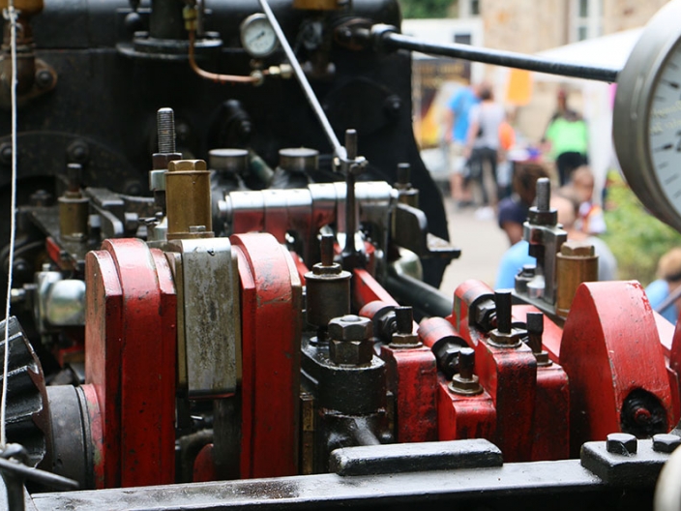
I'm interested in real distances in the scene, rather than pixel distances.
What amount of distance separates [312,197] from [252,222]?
15 centimetres

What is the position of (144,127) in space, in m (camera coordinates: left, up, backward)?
(0.62, 0.41, -3.68)

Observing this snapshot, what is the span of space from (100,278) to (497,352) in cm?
72

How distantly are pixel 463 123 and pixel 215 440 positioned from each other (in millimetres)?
12678

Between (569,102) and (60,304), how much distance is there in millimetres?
13233

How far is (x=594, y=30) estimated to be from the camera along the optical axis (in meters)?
17.7

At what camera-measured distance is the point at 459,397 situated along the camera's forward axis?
6.84 feet

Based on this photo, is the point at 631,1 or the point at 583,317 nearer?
the point at 583,317

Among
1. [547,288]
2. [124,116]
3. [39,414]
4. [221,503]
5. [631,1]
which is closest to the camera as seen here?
[221,503]

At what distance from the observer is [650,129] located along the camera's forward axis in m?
1.62

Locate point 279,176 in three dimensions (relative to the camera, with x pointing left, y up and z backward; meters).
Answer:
(0.17, 0.22, -3.16)

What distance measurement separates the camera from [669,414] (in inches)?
82.0

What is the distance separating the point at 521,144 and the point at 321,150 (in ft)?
36.0

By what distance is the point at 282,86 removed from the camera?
150 inches

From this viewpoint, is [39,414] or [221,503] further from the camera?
[39,414]

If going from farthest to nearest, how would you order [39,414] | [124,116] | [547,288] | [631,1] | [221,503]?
[631,1]
[124,116]
[547,288]
[39,414]
[221,503]

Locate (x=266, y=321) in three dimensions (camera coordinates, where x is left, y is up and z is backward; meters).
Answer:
(0.13, -0.11, -2.01)

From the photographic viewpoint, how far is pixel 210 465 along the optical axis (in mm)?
2265

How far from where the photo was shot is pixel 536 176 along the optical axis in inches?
225

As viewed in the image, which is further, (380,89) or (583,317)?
(380,89)

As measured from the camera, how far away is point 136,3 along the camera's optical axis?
351 centimetres

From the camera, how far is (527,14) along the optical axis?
58.0 feet

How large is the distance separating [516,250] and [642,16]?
10869mm
